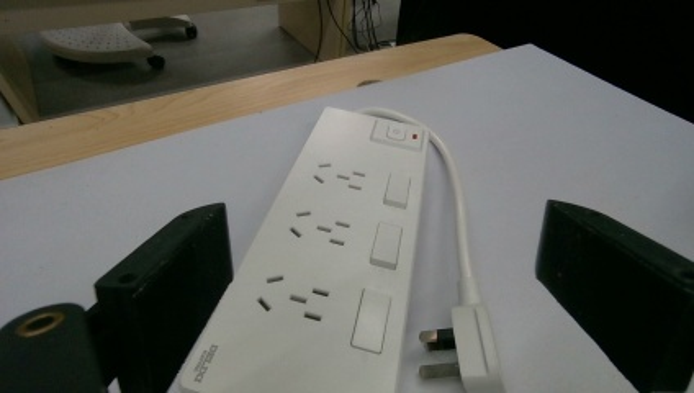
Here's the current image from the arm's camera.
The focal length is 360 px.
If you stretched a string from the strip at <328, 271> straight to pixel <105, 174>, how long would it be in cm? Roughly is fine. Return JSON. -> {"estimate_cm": 18}
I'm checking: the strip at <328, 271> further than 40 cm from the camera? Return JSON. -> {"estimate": false}
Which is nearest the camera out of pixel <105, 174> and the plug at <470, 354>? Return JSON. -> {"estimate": "plug at <470, 354>"}
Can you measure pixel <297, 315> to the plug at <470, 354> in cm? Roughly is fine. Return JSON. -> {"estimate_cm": 8}
